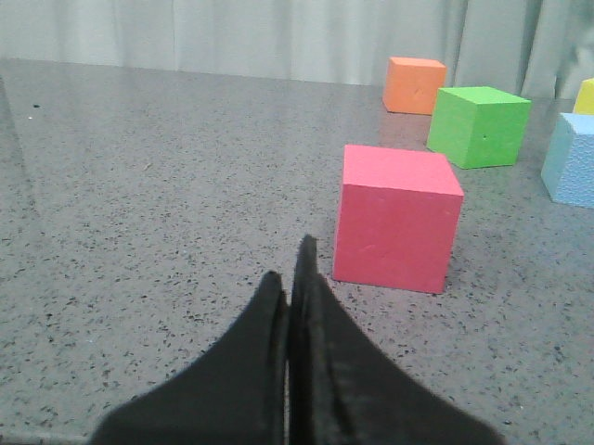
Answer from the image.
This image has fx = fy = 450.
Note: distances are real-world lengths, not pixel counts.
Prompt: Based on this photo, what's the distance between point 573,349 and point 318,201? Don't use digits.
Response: Eighteen centimetres

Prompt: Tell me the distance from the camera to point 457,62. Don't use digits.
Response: Seventy-two centimetres

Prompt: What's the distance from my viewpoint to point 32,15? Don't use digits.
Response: Seventy-one centimetres

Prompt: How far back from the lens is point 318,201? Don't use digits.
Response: Thirty-four centimetres

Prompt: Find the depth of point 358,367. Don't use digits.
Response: Eight centimetres

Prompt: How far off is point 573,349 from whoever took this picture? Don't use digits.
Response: Twenty-two centimetres

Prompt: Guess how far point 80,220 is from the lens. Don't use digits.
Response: Thirty centimetres

